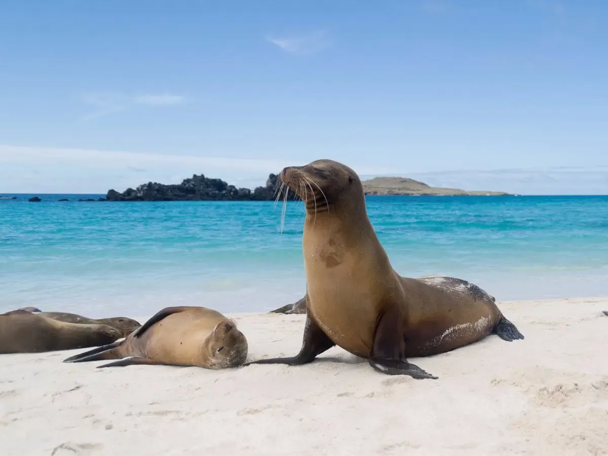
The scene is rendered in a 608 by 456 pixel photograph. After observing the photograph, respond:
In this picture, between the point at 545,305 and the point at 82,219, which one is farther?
the point at 82,219

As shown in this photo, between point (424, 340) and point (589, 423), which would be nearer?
point (589, 423)

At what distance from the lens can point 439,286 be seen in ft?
14.5

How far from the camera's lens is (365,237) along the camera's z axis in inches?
147

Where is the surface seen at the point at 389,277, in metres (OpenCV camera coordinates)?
(0.58, 0.34, 3.77)

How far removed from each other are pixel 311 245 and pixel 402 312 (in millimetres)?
792

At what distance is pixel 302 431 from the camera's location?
2.70 metres

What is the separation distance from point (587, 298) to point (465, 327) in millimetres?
4229

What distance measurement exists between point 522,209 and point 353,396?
157 feet

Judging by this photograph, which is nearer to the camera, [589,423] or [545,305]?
[589,423]

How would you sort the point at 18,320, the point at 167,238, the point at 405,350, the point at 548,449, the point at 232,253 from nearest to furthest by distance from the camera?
the point at 548,449 < the point at 405,350 < the point at 18,320 < the point at 232,253 < the point at 167,238

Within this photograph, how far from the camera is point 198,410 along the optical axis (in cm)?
305

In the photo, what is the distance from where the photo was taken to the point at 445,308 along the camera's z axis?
4.23m

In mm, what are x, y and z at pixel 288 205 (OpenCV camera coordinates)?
(-1019, -1440, 35531)

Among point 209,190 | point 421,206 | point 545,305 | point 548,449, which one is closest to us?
point 548,449

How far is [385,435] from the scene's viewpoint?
2605 mm

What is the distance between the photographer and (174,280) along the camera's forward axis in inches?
404

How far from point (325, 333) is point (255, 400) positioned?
3.01 ft

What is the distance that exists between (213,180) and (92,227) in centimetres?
4523

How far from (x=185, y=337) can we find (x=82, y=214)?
107 feet

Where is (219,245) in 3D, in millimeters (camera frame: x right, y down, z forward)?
(-2486, 530, 16391)

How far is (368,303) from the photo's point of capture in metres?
3.65

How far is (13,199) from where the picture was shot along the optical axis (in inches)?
3061
